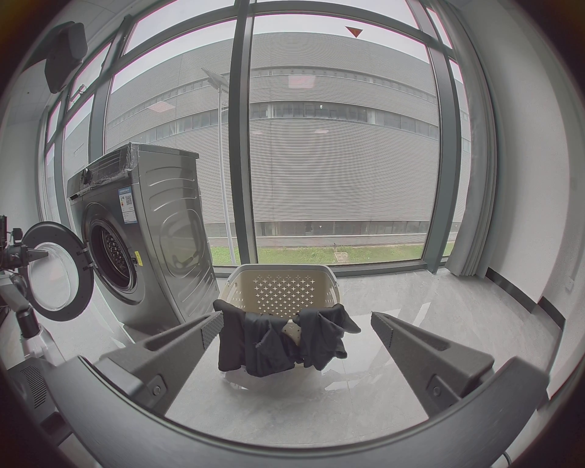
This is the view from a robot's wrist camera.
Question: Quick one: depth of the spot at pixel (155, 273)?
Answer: About 42 centimetres from the camera.

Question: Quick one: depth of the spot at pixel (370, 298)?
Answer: About 89 centimetres from the camera.

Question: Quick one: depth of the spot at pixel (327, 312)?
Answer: About 39 centimetres from the camera.

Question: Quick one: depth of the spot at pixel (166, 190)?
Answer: About 47 centimetres from the camera.

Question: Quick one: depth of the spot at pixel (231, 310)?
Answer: About 40 centimetres from the camera.

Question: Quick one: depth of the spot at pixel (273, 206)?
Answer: About 103 centimetres from the camera.

